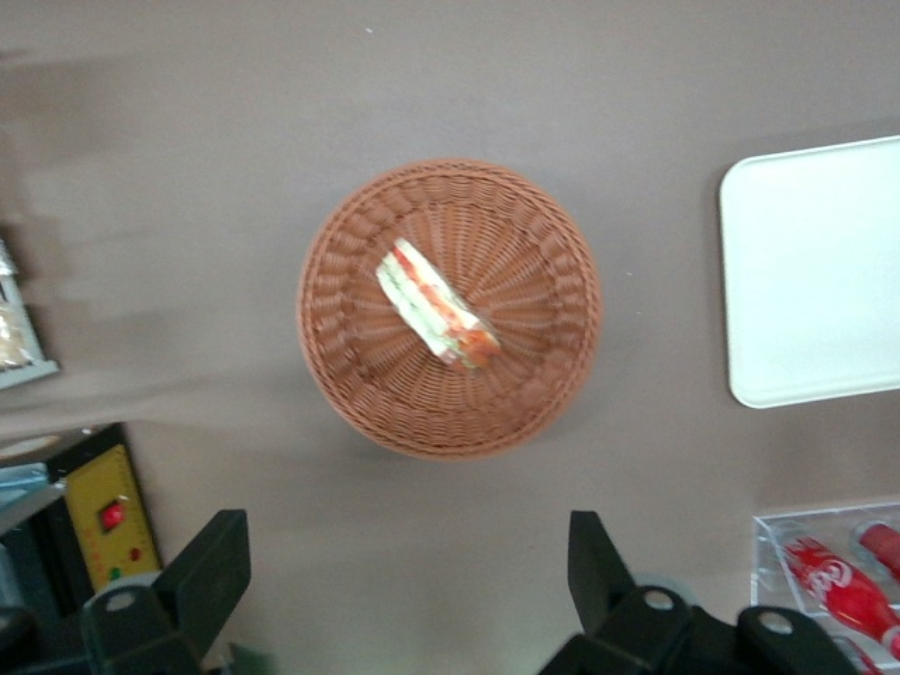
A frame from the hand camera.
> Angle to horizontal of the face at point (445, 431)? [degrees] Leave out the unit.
58
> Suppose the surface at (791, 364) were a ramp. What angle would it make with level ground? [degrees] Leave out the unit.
0
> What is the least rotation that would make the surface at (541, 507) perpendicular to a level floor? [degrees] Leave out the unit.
90
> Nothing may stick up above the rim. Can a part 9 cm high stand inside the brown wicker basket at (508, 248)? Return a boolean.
false
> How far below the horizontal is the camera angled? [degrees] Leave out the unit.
80
